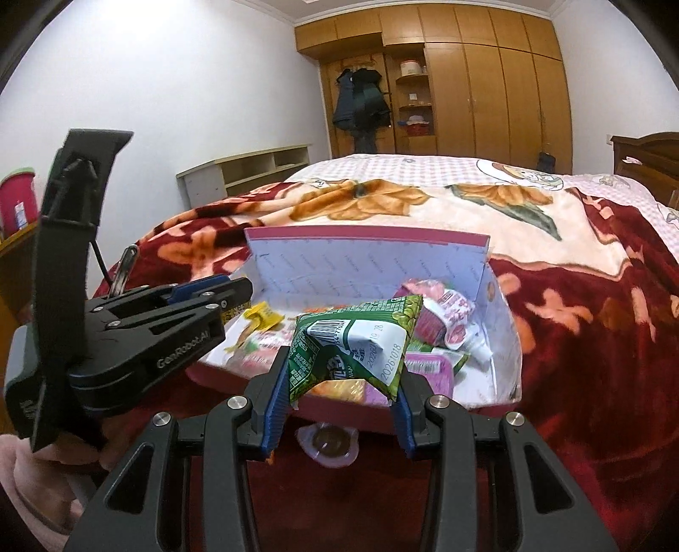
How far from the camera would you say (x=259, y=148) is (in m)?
1.976

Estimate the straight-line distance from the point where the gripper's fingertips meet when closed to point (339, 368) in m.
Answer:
0.035

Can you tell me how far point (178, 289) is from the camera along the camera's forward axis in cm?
15.5

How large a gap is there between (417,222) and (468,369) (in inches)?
13.84

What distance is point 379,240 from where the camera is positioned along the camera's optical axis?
0.856 feet

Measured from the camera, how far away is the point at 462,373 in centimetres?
19.6

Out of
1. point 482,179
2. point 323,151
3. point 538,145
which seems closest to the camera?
point 482,179

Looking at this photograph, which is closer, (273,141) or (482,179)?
(482,179)

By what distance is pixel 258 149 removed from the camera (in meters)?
1.967

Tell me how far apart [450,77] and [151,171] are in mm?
2743

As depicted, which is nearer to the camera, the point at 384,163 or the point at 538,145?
the point at 384,163

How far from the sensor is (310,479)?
148 mm

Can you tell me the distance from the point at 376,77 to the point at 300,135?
1245mm

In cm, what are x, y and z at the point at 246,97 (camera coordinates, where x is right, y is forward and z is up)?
(-79.8, 169.1, 160.2)

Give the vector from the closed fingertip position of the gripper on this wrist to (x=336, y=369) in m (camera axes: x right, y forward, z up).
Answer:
(-0.003, -0.034, 0.005)

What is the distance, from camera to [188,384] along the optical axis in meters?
0.215

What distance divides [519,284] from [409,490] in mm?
274

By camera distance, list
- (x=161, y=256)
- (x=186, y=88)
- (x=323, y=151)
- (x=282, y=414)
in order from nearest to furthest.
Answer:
(x=282, y=414) → (x=161, y=256) → (x=186, y=88) → (x=323, y=151)

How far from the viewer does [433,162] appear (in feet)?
2.885

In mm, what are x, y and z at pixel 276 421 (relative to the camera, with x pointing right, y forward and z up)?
(-21, 77, -45)

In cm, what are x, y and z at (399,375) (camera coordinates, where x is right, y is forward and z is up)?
(2.0, 8.6, -3.2)

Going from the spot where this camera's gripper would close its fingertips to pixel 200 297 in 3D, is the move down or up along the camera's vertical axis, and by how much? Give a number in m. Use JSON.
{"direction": "up", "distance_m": 0.030}

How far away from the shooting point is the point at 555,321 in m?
0.208

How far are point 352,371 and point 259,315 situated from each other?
0.198 m

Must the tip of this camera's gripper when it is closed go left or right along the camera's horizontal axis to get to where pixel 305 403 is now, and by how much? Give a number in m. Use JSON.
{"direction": "left", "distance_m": 0.024}

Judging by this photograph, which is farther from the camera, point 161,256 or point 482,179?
point 482,179

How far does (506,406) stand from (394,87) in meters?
3.480
